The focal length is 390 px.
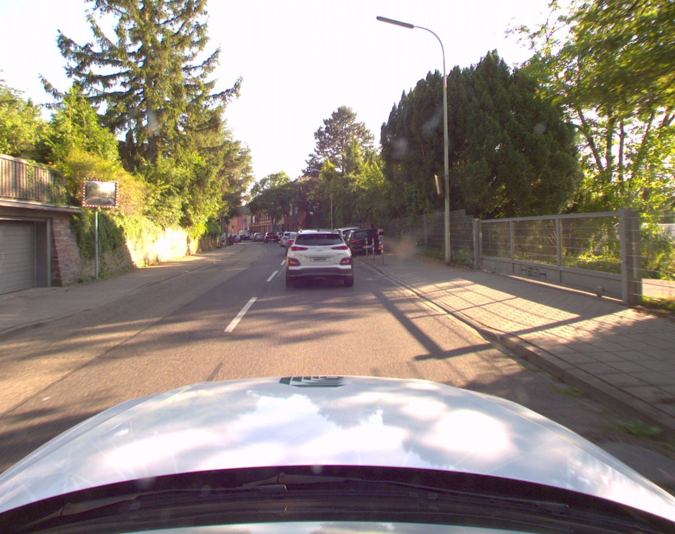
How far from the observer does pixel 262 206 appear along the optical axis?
69.5m

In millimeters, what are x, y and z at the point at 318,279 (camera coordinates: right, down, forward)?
(-549, 316, 10698)

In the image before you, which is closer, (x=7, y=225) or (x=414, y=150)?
(x=7, y=225)

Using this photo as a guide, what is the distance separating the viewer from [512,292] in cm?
865

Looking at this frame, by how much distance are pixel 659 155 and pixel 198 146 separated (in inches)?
1007

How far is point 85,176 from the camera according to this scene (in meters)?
11.9

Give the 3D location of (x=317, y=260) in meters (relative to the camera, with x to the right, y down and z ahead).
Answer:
(-0.53, -0.18, 9.86)

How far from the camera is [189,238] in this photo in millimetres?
26201

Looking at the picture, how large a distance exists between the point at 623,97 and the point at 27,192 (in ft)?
43.2

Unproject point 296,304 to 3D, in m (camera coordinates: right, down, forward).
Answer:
(-0.88, 0.75, 8.10)

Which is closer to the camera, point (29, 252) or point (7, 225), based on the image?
point (7, 225)

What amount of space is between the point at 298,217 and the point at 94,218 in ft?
201

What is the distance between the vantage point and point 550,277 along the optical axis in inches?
361

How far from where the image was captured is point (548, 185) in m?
13.9

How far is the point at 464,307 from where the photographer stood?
25.1 feet

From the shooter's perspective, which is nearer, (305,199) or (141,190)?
(141,190)

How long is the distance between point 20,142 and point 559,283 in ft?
53.6

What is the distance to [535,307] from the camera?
7.21m

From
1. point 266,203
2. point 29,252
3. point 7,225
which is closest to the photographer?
point 7,225

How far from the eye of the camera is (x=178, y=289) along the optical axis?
10.9 meters

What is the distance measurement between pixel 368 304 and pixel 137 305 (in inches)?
204

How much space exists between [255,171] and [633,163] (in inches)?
1683

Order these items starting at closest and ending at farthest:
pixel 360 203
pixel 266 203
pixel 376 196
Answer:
pixel 376 196
pixel 360 203
pixel 266 203
